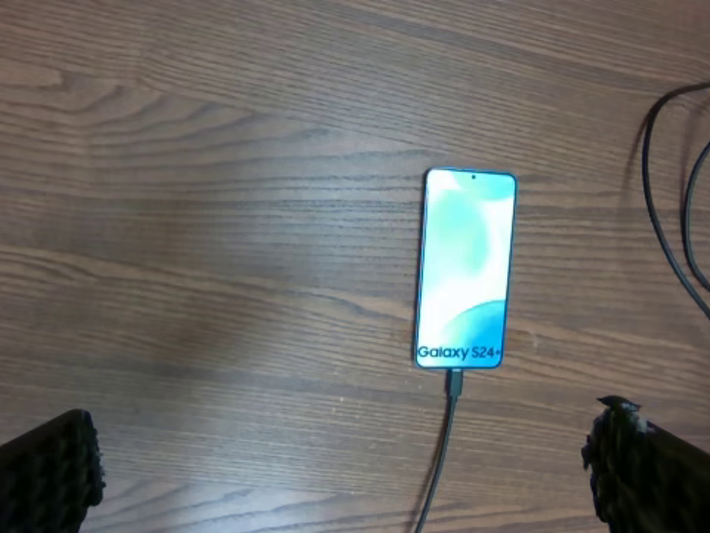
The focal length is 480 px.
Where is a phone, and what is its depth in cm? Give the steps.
Location: (463, 267)
Edges: (456, 367), (472, 171)
Apparent size = √((472 - 456)² + (367 - 171)²) = 197 px
Physical size ≈ 15.5 cm
Depth = focal length · physical size / apparent size = 480 · 15.5 / 197 = 37.8 cm
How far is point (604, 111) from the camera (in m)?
0.396
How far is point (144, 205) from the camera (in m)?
0.341
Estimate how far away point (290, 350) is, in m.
0.369
